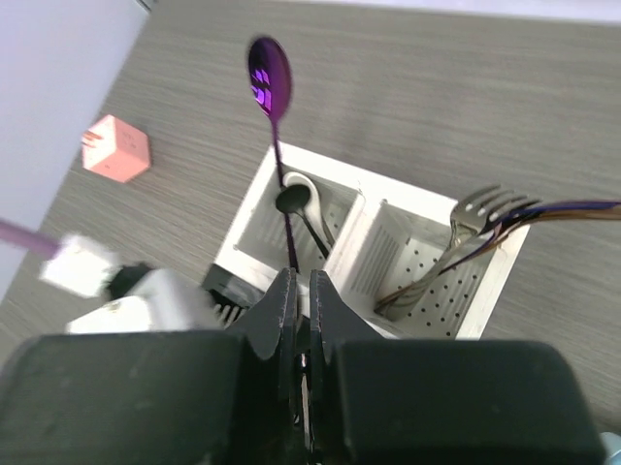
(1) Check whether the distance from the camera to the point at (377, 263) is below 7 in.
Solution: no
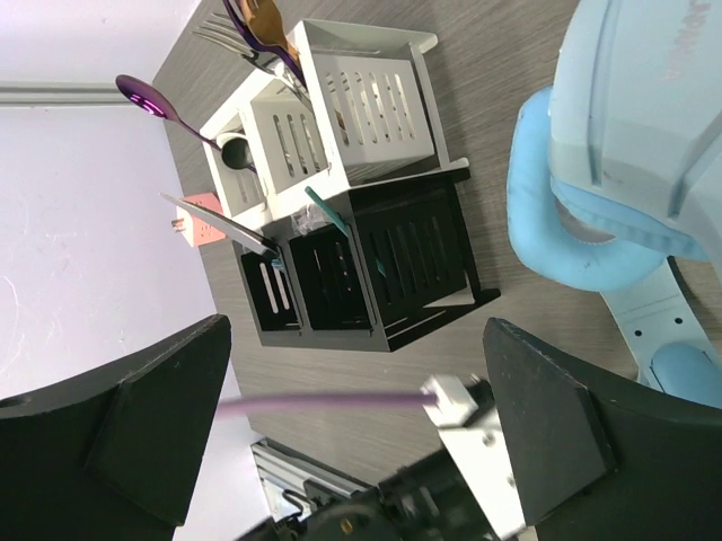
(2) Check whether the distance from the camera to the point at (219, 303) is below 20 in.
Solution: no
